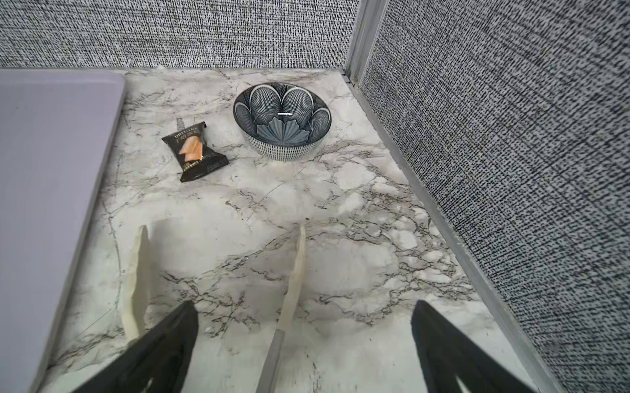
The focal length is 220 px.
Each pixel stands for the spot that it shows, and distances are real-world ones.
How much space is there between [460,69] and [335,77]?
21.2 centimetres

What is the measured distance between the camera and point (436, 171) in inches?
13.59

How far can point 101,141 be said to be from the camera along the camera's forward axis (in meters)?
0.27

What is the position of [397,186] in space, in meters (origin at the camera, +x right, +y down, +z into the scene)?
(0.123, -0.003, 0.294)

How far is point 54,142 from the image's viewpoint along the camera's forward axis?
0.835 feet

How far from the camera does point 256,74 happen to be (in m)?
0.40

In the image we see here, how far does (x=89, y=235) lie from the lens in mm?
205

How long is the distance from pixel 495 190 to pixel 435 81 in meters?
0.17

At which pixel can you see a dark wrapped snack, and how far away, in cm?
(194, 153), 24.5 cm

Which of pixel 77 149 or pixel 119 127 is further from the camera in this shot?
pixel 119 127

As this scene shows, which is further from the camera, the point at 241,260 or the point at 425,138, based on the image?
the point at 425,138

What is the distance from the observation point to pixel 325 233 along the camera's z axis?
24.0cm

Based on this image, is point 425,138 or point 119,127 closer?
point 119,127

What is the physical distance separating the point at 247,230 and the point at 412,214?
19.7cm

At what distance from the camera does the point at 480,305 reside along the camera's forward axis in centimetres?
21.8

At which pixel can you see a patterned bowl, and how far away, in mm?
(283, 122), 307 mm

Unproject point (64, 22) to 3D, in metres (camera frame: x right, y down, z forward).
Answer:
(-0.366, -0.238, 0.333)

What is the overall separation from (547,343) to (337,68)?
518 millimetres

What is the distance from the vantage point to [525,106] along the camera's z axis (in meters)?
0.24
